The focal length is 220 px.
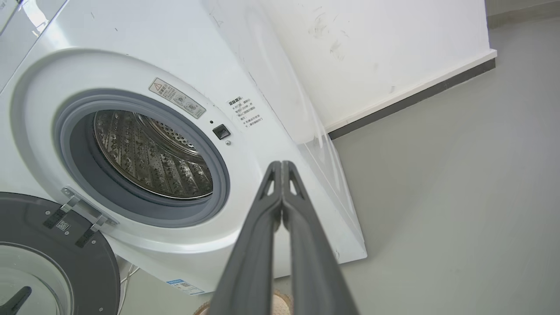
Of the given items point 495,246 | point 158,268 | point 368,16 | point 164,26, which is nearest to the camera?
point 164,26

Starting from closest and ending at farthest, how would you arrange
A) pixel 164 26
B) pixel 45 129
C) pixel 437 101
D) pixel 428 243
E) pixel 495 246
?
pixel 164 26, pixel 45 129, pixel 495 246, pixel 428 243, pixel 437 101

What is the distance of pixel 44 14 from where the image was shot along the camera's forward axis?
25.1cm

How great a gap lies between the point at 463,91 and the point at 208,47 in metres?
0.956

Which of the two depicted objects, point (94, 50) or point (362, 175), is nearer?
point (94, 50)

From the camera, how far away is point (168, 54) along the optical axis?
0.892 feet

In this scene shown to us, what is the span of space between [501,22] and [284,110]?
130.0 cm

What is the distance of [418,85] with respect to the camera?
0.846 m

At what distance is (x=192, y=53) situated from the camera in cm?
27.0

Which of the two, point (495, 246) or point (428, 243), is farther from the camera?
point (428, 243)

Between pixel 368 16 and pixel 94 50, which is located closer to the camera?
pixel 94 50

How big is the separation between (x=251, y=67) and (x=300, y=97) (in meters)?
0.327

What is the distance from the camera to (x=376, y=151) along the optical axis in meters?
0.829

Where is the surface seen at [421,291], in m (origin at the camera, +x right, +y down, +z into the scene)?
(0.304, 0.291, 0.446)

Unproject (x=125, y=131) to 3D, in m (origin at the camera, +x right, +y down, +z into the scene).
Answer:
(-0.413, -0.063, 0.575)

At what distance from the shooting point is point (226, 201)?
1.520 ft

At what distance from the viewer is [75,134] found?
401 mm

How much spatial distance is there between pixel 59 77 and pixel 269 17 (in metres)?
0.645

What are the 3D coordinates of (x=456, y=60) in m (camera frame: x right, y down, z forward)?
(0.668, -0.355, 0.785)

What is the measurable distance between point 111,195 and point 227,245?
295 mm

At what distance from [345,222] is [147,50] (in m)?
0.458

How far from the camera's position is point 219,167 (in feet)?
1.317

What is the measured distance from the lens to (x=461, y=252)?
456 millimetres
